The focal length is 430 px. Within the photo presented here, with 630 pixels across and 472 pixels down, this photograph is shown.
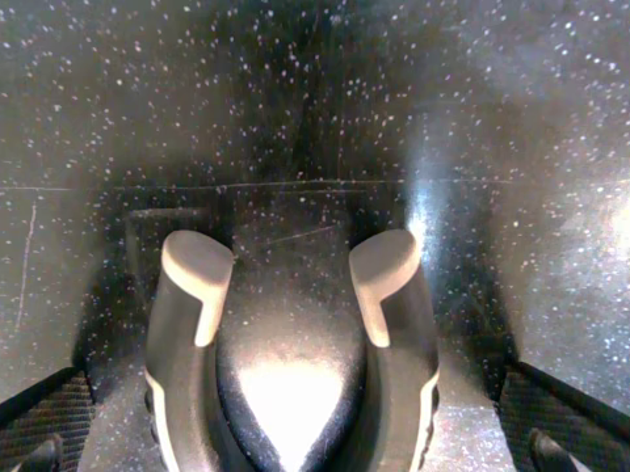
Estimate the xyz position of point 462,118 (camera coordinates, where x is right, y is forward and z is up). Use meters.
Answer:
(0.025, 0.075, 0.020)

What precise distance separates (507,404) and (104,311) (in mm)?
88

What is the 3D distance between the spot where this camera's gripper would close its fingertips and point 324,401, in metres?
0.010

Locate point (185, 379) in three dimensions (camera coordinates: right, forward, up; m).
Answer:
(-0.024, 0.076, -0.026)

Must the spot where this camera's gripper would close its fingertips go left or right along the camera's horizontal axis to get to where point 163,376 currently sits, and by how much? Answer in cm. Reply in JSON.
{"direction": "left", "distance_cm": 2.1}

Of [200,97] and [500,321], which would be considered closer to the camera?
[200,97]

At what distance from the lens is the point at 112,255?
3.14 inches

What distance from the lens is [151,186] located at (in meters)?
0.075

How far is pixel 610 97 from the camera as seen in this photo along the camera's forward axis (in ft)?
0.247

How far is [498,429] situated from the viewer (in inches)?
4.11

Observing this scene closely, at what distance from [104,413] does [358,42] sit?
95 mm

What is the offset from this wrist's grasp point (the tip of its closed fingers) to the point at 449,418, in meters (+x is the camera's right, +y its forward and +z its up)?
(0.039, 0.006, -0.007)

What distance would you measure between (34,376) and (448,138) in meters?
0.099

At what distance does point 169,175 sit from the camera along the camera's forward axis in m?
0.075

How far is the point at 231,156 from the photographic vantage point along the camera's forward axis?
0.244 feet

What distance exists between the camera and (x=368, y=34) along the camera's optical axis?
6.8 cm

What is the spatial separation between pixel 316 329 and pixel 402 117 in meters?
0.045

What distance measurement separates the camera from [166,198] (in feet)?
0.250

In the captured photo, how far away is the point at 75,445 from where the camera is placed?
0.304 ft

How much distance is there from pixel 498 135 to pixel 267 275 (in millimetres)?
49

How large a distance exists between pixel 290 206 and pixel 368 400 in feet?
0.145

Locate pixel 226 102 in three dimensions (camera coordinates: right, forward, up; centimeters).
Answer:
(-1.5, 7.1, 2.2)
